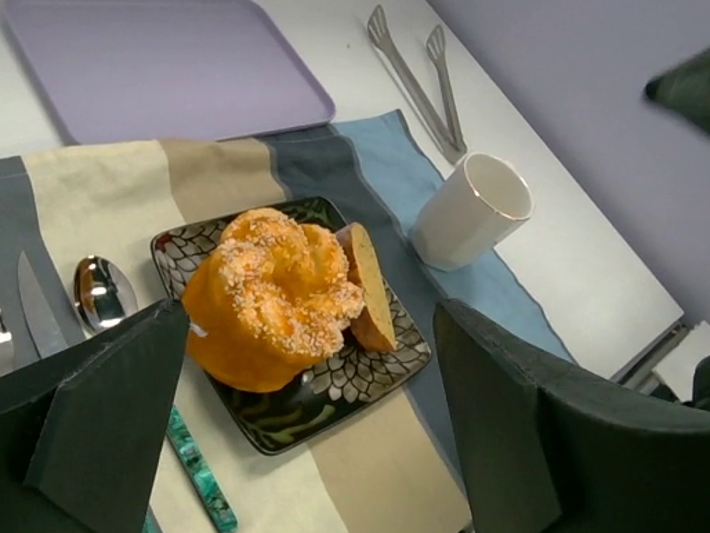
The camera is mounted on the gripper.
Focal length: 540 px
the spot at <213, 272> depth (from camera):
336 millimetres.
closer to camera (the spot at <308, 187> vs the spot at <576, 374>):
The spot at <576, 374>.
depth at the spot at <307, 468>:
389 millimetres.
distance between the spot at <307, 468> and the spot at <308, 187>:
274 millimetres.
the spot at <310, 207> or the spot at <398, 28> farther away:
The spot at <398, 28>.
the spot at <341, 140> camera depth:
604 millimetres.
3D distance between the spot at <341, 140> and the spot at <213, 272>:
314 millimetres.
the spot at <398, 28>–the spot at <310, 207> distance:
472 millimetres.
